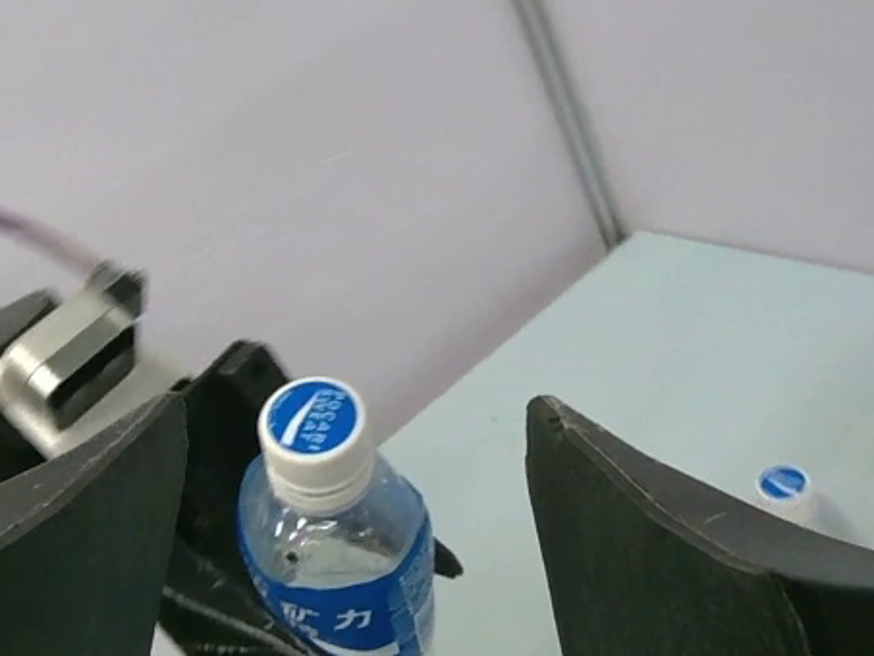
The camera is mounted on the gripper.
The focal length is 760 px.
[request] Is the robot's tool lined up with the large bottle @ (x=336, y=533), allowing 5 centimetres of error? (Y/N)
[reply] N
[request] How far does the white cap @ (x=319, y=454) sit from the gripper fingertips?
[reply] About 5.3 centimetres
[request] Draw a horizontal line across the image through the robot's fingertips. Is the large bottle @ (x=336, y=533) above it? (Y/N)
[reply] N
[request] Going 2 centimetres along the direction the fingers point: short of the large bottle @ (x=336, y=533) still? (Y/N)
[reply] N
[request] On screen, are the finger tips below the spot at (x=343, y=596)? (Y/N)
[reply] N
